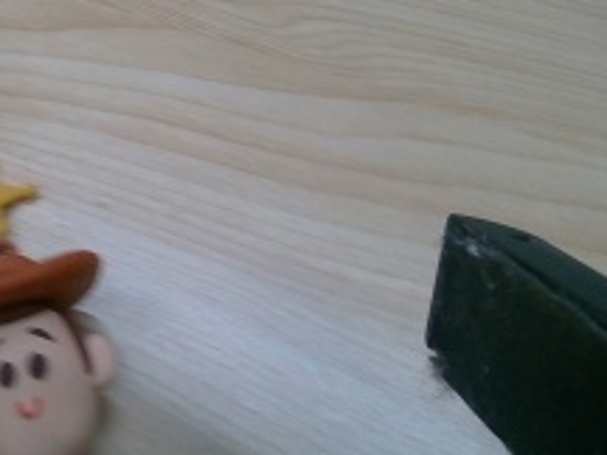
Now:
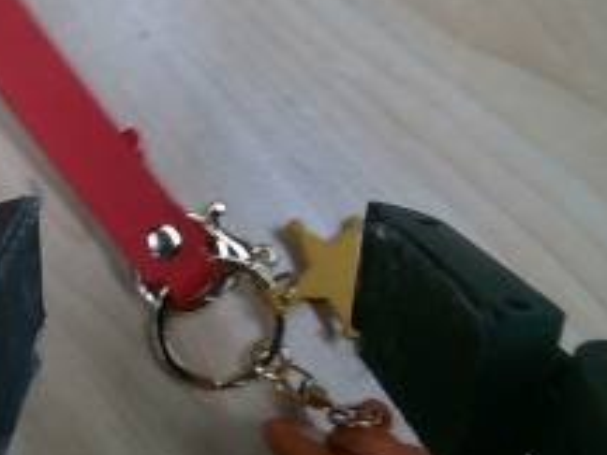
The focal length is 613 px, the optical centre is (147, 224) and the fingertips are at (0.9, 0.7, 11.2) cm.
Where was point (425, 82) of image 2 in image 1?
[16, 63]
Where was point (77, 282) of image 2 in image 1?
out of view
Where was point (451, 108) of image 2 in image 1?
[41, 69]
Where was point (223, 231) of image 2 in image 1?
out of view
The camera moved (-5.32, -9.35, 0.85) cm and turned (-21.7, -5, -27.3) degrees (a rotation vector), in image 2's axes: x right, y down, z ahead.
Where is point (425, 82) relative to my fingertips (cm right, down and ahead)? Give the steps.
Match in image 1: (16, 63)
Lens distortion: small
Without the rotation = (16, 63) rotated by (21.7, 5, 27.3) degrees = (216, -258)
Disparity in y = -258 - 82 = -340 px
Pixels from centre = -258 - 224 = -482 px
Depth = (focal length · move down - pixels from centre · move ahead) / disparity = (613 · (-9.35) - (-482) · 0.85) / (-340) = (-5731.55 - (-409.7)) / (-340) = -5321.85 / (-340) = 15.7 cm
Right of the camera = (x - centre x) · depth / focal length = (425 - 147) · 15.7 / 613 = 7.1 cm
Down from the camera = (y - centre y) · depth / focal length = (82 - 224) · 15.7 / 613 = -3.6 cm
From the fingertips = (right, down, depth) - fingertips = (7.1, -3.6, 15.7) - (0.9, 0.7, 11.2) = (6.2, -4.3, 4.5) cm
Between the fingers? no
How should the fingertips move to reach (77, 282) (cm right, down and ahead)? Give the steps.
Match in image 1: out of view, so can't triangulate
Depth ≈ 13.9 cm
Right of the camera = (x - centre x) · depth / focal length = (77 - 147) · 13.9 / 613 = -1.6 cm
Down from the camera = (y - centre y) · depth / focal length = (282 - 224) · 13.9 / 613 = 1.3 cm
From the fingertips = (right, down, depth) - fingertips = (-1.6, 1.3, 13.9) - (0.9, 0.7, 11.2) = (-2.5, 0.6, 2.7) cm
Between the fingers? no
